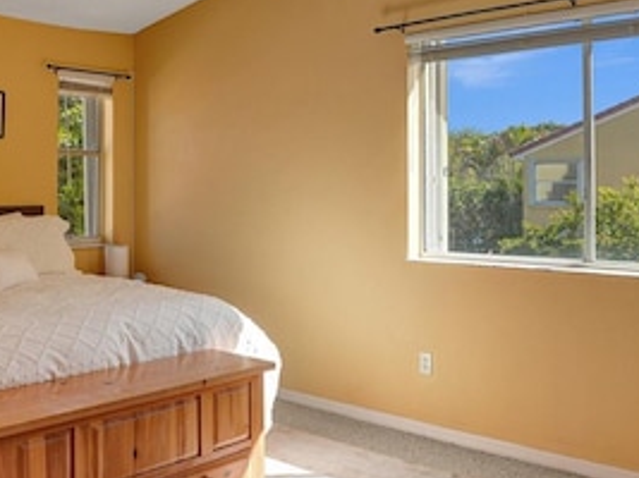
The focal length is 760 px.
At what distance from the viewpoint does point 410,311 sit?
4088 mm

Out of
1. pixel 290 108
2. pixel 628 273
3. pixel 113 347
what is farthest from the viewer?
pixel 290 108

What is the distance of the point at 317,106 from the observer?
4402 millimetres

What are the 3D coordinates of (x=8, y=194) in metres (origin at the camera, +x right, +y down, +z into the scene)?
(-2.04, -0.29, 4.80)

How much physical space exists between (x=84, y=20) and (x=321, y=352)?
274cm

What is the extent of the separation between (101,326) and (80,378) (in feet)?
0.90

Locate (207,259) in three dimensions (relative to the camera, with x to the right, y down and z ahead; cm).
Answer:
(-77, 13, 505)

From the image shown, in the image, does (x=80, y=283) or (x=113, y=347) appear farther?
(x=80, y=283)

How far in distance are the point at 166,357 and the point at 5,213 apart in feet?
7.34

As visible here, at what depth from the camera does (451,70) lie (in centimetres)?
403

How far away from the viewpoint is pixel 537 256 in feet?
12.4

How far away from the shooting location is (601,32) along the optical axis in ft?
11.4

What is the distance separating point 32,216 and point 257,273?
4.90 ft

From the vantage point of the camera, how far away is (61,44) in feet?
16.4

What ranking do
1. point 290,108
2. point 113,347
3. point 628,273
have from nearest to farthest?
point 113,347 → point 628,273 → point 290,108

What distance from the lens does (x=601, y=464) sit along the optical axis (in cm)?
352

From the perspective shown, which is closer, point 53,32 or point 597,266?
point 597,266

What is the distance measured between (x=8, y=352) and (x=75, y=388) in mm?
277

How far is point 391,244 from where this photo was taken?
4.13 meters

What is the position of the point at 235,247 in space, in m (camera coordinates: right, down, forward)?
(-0.55, 0.05, 4.88)

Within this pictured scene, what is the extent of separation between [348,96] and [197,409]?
215 cm

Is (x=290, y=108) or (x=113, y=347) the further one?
(x=290, y=108)

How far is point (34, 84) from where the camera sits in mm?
4870
